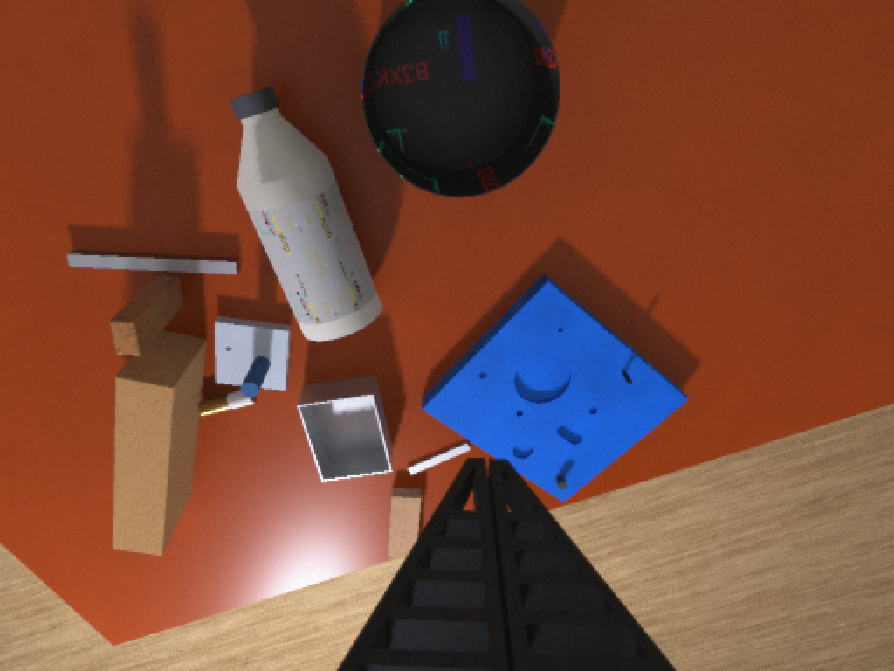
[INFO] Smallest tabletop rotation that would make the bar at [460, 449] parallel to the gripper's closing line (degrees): 29°
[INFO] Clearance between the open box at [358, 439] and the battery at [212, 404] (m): 0.044 m
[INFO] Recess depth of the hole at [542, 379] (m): 0.005 m
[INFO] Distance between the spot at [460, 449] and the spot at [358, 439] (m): 0.101 m
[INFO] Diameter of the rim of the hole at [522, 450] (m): 0.020 m
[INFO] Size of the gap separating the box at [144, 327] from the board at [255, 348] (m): 0.029 m
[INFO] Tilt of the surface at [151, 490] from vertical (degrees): 90°
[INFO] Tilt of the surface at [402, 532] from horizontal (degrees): 0°
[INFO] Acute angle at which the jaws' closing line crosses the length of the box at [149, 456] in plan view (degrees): 77°
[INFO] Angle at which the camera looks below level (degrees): 62°
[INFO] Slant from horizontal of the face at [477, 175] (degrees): 88°
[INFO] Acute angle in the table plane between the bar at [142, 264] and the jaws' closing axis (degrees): 2°
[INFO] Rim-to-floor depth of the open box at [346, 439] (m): 0.031 m
